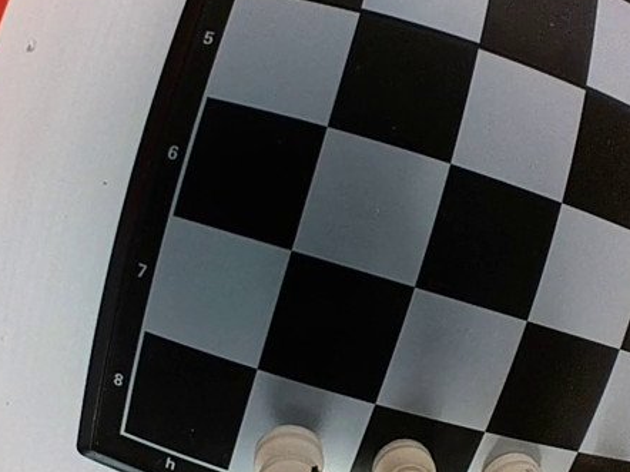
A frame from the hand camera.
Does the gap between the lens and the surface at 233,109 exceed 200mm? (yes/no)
no
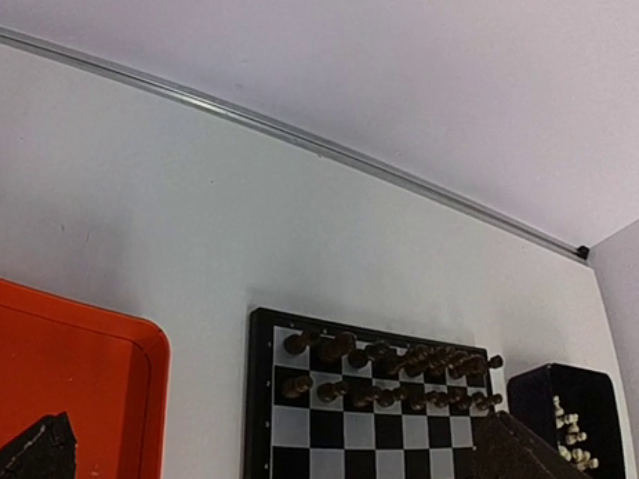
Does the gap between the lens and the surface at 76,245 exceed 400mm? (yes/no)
no
